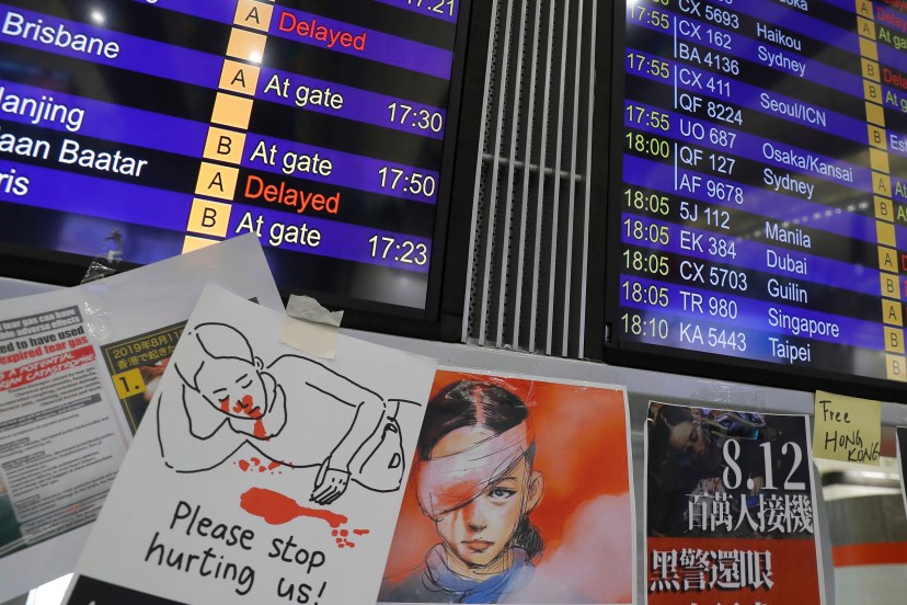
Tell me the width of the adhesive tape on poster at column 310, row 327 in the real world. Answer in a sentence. Edge to edge, the adhesive tape on poster at column 310, row 327 spans 4.6 cm.
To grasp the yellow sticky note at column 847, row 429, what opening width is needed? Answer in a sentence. From the image, the width of the yellow sticky note at column 847, row 429 is estimated at 8.8 cm.
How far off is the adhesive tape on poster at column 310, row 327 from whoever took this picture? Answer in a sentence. From where the picture was taken, the adhesive tape on poster at column 310, row 327 is about 72.3 cm away.
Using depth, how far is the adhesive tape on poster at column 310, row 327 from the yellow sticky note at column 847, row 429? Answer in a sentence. The vector from the adhesive tape on poster at column 310, row 327 to the yellow sticky note at column 847, row 429 has a length of 59.7 cm.
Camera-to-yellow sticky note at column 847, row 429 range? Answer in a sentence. From where the picture was taken, the yellow sticky note at column 847, row 429 is about 94.3 cm away.
